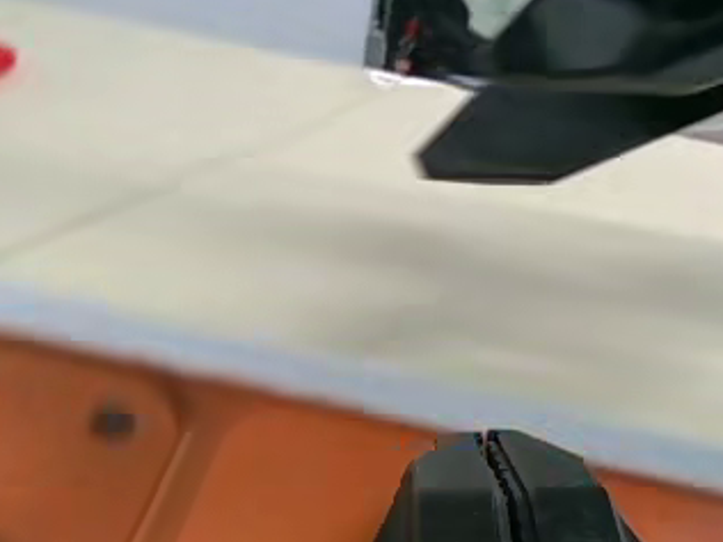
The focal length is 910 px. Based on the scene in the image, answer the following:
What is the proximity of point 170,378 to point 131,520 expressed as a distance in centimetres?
2.6

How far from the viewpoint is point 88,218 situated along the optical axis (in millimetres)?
334

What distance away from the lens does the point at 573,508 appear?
71 mm

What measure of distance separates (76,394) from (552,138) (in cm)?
9.4

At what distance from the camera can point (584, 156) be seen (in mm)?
167

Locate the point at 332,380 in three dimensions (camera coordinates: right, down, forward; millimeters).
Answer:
(-4, 16, 131)

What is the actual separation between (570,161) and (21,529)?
0.368 ft

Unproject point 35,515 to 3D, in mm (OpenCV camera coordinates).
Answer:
(-39, 29, 106)

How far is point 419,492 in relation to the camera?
7.5 cm

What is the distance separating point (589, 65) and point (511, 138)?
0.026 m

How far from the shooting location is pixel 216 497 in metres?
0.113

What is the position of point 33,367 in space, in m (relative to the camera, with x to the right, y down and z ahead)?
(-0.046, 0.014, 0.127)

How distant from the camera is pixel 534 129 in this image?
6.46 inches

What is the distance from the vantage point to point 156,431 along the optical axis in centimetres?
11.9

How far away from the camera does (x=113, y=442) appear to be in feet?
0.382

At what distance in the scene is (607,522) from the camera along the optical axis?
0.230 ft
